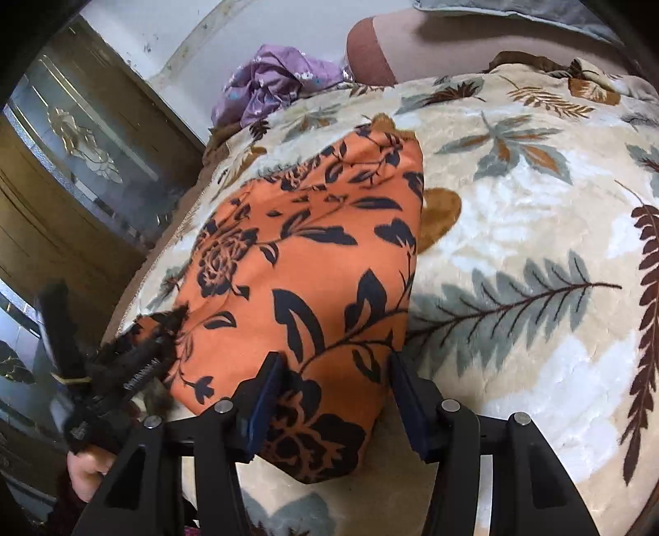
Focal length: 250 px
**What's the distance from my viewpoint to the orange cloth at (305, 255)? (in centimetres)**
14.9 cm

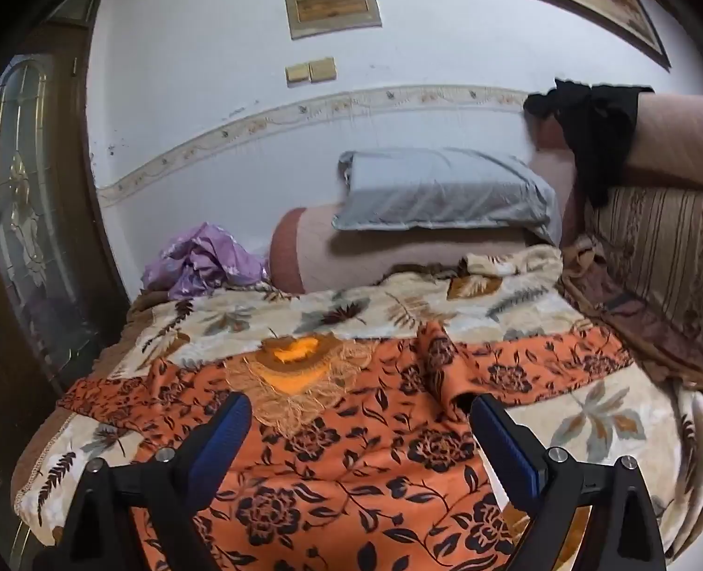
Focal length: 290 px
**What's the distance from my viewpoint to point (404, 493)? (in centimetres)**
22.4 cm

